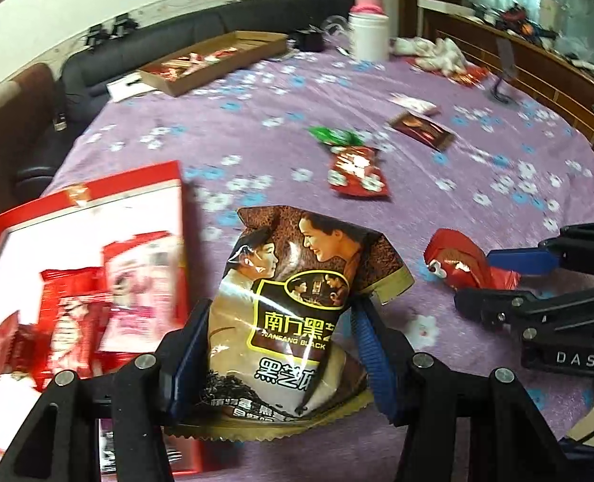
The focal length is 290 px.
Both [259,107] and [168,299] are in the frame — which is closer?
[168,299]

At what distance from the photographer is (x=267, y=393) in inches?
3.12

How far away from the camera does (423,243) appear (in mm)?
216

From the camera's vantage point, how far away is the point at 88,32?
3.330 feet

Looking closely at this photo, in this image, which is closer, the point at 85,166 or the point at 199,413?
the point at 199,413

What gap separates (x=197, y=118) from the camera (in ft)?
1.253

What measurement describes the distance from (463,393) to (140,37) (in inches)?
68.38

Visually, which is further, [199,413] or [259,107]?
[259,107]

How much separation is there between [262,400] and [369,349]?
38 millimetres

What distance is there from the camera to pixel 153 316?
144mm

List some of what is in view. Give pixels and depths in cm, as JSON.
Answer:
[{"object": "green packet", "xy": [334, 136], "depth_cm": 27.9}, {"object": "dark brown packet", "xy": [424, 132], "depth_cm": 30.7}, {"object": "white canister", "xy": [368, 36], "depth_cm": 47.1}, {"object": "brown sesame snack bag", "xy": [293, 311], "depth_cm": 8.8}, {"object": "purple flowered tablecloth", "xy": [250, 121], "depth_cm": 35.9}, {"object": "red flowered packet", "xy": [357, 173], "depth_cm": 25.7}]

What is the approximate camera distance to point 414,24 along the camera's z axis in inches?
52.85

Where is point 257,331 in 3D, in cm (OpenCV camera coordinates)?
(-1.2, 2.8, 8.7)

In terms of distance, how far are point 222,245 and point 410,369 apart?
0.180m

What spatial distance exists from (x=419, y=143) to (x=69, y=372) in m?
0.360

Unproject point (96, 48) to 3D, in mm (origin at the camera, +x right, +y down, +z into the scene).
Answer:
(-1087, -1042, 1050)

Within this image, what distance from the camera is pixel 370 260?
11.6 centimetres

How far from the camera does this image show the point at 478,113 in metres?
0.365
